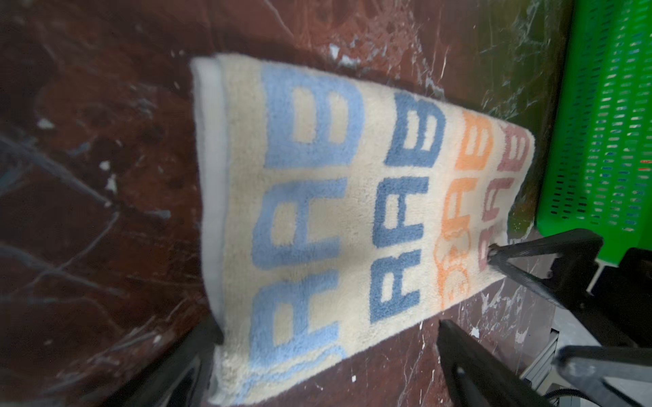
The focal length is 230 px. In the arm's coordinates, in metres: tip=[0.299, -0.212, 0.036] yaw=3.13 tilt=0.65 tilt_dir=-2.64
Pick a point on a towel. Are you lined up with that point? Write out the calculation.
Towel: pixel (361, 181)
Going straight down, the gripper lands at: (306, 317)
Offset right in the image ~ 0.030 m
Offset up in the image ~ 0.057 m
Image right, in the arm's axes = (cos(yaw), sin(yaw)) = (cos(3.13), sin(3.13)) = (-1.000, 0.012)
Image up, in the arm's axes = (-sin(yaw), cos(yaw)) = (-0.012, -1.000)
Move = offset right * image right + offset up * image up = 0.030 * (-1.000, 0.012) + 0.057 * (-0.012, -1.000) = (-0.031, -0.057) m
New position = tip + move = (0.299, -0.212) + (-0.031, -0.057) = (0.268, -0.269) m
Length of the move = sqrt((-0.031)**2 + (-0.057)**2) = 0.065 m
Lined up (within 0.02 m)? 0.065 >= 0.02, so no
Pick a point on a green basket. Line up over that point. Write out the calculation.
Green basket: pixel (596, 194)
Going straight down, the gripper lands at: (306, 317)
Offset right in the image ~ 0.350 m
Offset up in the image ~ 0.034 m
Image right, in the arm's axes = (cos(yaw), sin(yaw)) = (cos(3.13), sin(3.13)) = (-1.000, 0.012)
Image up, in the arm's axes = (-sin(yaw), cos(yaw)) = (-0.012, -1.000)
Move = offset right * image right + offset up * image up = 0.350 * (-1.000, 0.012) + 0.034 * (-0.012, -1.000) = (-0.350, -0.030) m
New position = tip + move = (0.299, -0.212) + (-0.350, -0.030) = (-0.051, -0.242) m
Length of the move = sqrt((-0.350)**2 + (-0.030)**2) = 0.351 m
Lined up to begin with (within 0.02 m)? 0.351 >= 0.02, so no
